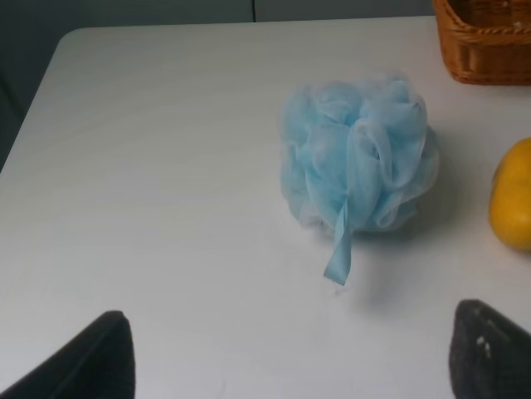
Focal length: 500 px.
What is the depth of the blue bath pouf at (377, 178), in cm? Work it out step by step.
Physical size: about 12.6 cm
Endpoints: (282, 191), (437, 170)
Size in pixels = sqrt((437 - 282)^2 + (191 - 170)^2) = 156 px
Distance = focal length * physical size / size in pixels = 500 * 12.6 / 156 = 40.4 cm
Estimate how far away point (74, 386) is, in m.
0.090
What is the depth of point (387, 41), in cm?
62.5
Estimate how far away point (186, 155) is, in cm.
51.9
